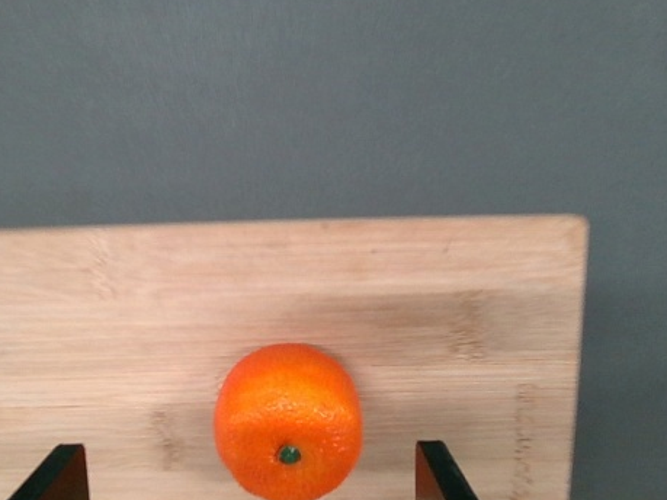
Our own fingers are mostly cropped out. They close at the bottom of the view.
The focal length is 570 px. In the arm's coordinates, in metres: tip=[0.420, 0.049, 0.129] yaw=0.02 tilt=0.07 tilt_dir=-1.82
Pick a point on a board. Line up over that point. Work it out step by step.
Board: pixel (111, 333)
Spot straight below the gripper: (268, 383)
Error right in the image ≈ -0.083 m
Error up in the image ≈ 0.012 m
Image right, in the arm's axes = (cos(yaw), sin(yaw)) = (cos(0.02), sin(0.02)) = (1.000, 0.020)
Image up, in the arm's axes = (-sin(yaw), cos(yaw)) = (-0.020, 1.000)
Move = error right · image right + error up · image up = -0.083 · (1.000, 0.020) + 0.012 · (-0.020, 1.000) = (-0.083, 0.010) m
New position = tip + move = (0.420, 0.049) + (-0.083, 0.010) = (0.337, 0.059) m
Distance to move = √((-0.083)² + 0.010²) = 0.084 m
Lined up to begin with (within 0.02 m)? 0.084 ≥ 0.02, so no
